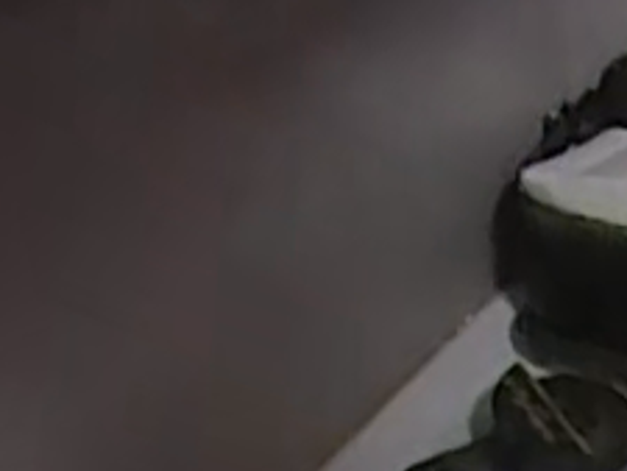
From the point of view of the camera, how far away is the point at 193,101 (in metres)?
0.752

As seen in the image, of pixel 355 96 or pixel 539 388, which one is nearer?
pixel 539 388

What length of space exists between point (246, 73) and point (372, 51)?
0.072 meters

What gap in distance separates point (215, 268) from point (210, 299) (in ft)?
0.067

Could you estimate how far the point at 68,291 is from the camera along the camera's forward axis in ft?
2.755

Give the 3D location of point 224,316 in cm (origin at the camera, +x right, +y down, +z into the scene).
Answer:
(-4.5, 4.2, 82.7)

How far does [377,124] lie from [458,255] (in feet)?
0.263

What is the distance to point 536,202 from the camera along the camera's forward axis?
607 millimetres

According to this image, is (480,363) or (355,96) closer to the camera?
(480,363)

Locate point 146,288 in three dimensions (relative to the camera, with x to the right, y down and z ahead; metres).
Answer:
(-0.085, 0.027, 0.831)

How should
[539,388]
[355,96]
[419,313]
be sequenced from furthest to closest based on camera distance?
[419,313] → [355,96] → [539,388]

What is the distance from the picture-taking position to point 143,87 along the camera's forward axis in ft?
2.480

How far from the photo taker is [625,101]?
67.3cm

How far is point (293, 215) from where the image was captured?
0.774m

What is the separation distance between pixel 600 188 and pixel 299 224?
21.9 centimetres

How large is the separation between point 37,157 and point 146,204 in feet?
0.185

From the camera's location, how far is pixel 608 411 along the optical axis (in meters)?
0.590

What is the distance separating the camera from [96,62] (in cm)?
75.6

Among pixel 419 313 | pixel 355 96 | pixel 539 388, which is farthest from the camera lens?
pixel 419 313

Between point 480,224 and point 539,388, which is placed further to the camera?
point 480,224

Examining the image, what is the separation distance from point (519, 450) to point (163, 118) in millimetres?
275

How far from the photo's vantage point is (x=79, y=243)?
823mm

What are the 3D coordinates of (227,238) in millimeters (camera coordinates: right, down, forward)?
(-42, 2, 802)
